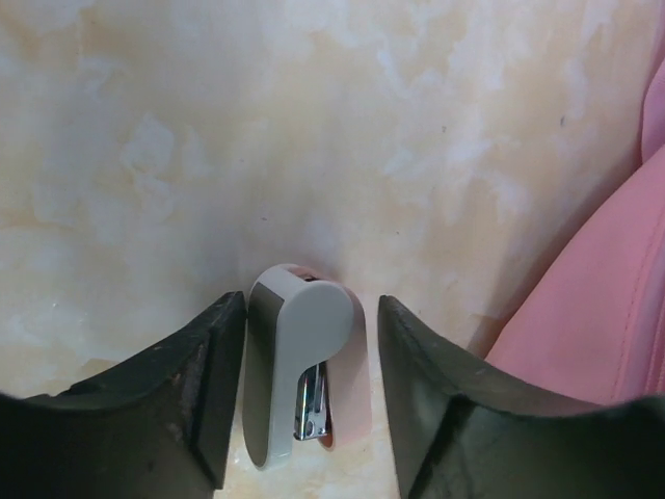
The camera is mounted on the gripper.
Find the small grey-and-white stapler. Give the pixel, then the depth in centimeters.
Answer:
(291, 364), 13.2cm
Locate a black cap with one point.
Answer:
Not in this picture
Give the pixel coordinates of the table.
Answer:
(68, 156)
